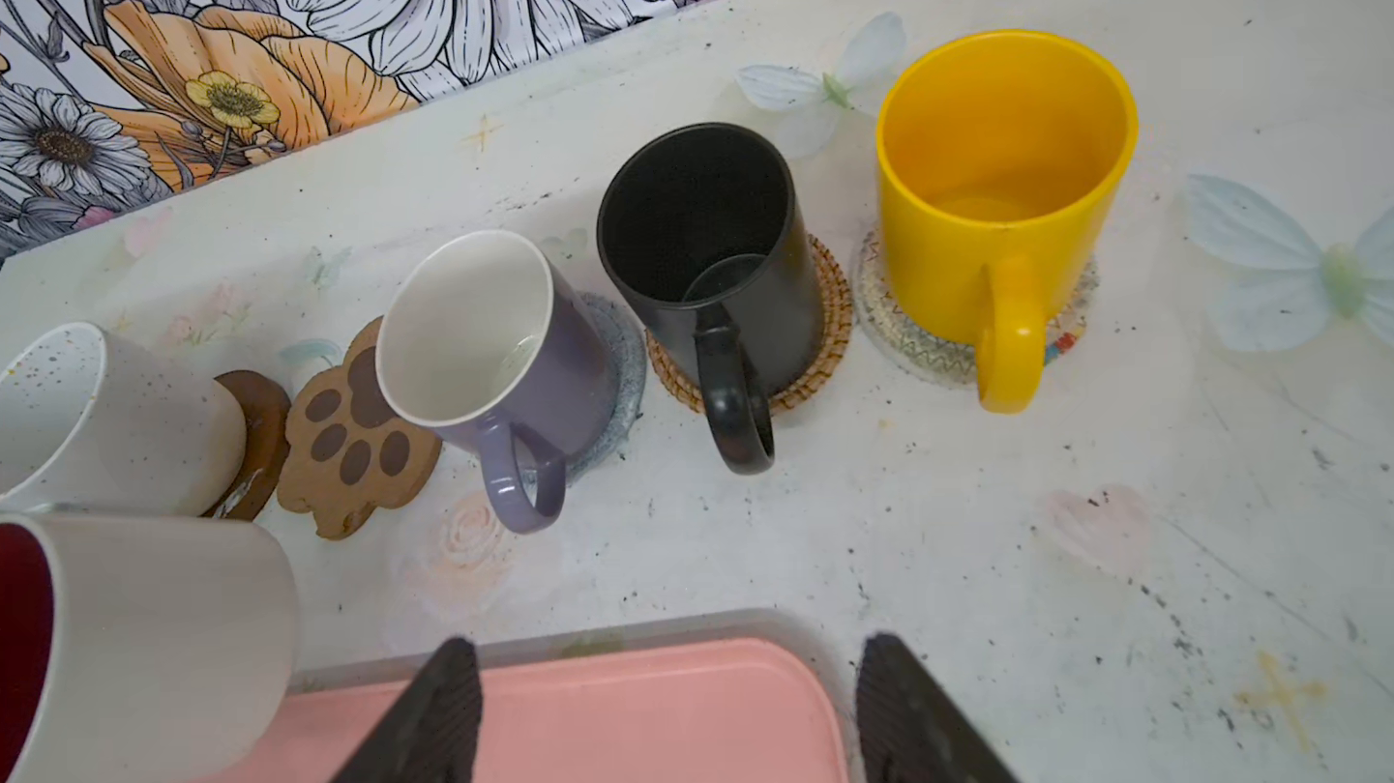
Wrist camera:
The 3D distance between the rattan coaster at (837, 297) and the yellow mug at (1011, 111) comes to 10.9 centimeters.
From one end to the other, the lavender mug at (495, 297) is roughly 11.3 centimeters.
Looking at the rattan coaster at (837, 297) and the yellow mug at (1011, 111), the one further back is the rattan coaster.
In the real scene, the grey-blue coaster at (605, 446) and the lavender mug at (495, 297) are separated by 8.9 centimeters, point to point.
